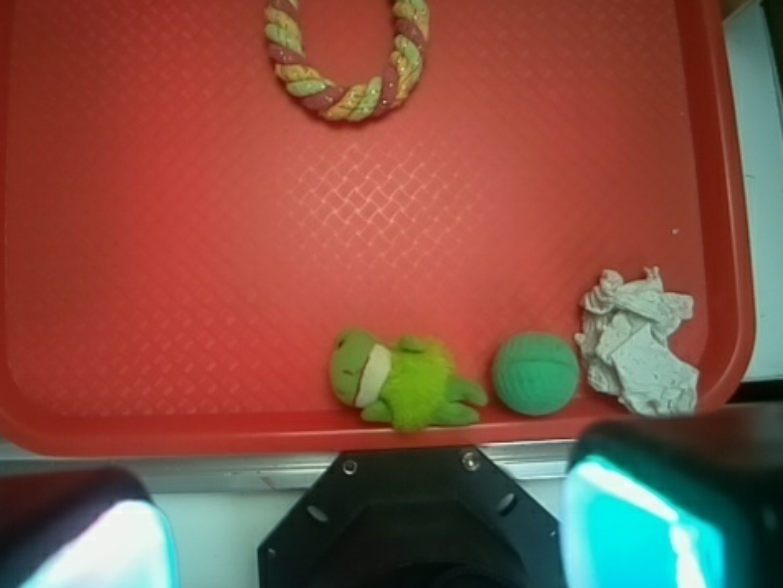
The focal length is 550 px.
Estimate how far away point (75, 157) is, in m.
0.281
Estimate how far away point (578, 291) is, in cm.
28.6
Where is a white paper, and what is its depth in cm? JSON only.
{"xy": [636, 339], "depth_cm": 25.0}
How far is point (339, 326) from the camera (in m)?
0.281
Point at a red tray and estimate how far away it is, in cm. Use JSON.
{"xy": [136, 237], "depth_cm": 27.9}
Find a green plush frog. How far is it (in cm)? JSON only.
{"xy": [400, 382], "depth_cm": 25.1}
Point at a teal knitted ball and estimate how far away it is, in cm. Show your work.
Location: (534, 370)
Endpoints: (491, 374), (578, 374)
Size in the image = 578 - 491 = 87 px
Physical size ≈ 4.1 cm
Depth = focal length * physical size / size in the image = 550 * 4.1 / 87 = 25.9 cm
